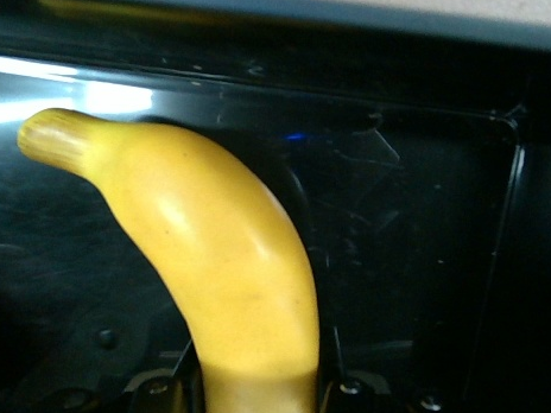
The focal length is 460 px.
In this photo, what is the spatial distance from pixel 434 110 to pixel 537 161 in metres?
0.040

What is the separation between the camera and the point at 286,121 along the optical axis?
167 millimetres

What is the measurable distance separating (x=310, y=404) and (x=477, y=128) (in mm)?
109

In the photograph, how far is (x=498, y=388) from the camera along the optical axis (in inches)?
6.71

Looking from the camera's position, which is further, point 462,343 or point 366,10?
point 462,343

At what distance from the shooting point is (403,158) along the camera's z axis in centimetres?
16.6

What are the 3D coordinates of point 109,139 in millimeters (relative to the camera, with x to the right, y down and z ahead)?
(-46, -19, 130)

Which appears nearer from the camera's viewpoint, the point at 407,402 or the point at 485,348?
the point at 407,402

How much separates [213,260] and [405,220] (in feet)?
0.272

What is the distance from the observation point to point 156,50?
130 mm

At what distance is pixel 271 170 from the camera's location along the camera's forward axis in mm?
172

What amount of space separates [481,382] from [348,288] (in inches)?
2.50

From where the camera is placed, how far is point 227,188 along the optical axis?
12.3 centimetres

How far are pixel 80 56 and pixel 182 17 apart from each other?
0.312 feet

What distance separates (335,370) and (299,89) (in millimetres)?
95

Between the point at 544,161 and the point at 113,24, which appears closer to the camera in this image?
the point at 113,24

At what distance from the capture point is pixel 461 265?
173mm

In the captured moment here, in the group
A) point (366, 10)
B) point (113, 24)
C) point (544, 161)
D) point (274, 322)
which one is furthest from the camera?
point (544, 161)

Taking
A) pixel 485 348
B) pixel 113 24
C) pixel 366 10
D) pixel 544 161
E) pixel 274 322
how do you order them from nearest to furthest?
pixel 366 10, pixel 113 24, pixel 274 322, pixel 544 161, pixel 485 348

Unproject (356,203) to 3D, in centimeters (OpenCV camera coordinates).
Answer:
(3.1, -0.1, 17.2)

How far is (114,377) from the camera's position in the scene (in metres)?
0.195

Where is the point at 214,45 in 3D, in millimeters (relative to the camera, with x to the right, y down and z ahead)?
(-15, -39, 112)

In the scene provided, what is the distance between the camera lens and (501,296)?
16.9 centimetres
